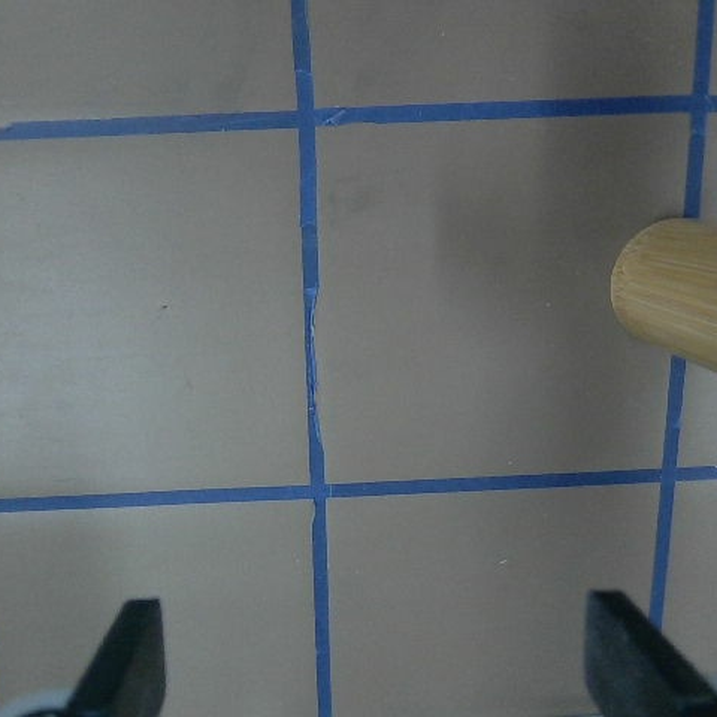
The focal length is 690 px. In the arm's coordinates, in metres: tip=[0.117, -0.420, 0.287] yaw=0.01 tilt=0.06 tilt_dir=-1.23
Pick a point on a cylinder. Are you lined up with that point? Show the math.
Cylinder: pixel (704, 308)
Spot straight below the gripper: (328, 373)
Gap right in the picture ≈ 0.182 m
Gap up in the picture ≈ 0.046 m
Picture right, in the arm's axes = (cos(yaw), sin(yaw)) = (cos(0.01), sin(0.01)) = (1.000, 0.010)
Picture up, in the arm's axes = (-sin(yaw), cos(yaw)) = (-0.010, 1.000)
Move = gap right · picture right + gap up · picture up = 0.182 · (1.000, 0.010) + 0.046 · (-0.010, 1.000) = (0.182, 0.048) m
Target = tip + move = (0.117, -0.420) + (0.182, 0.048) = (0.299, -0.372) m
Distance to move = √(0.182² + 0.048²) = 0.188 m
Lined up (within 0.02 m)? 0.188 ≥ 0.02, so no
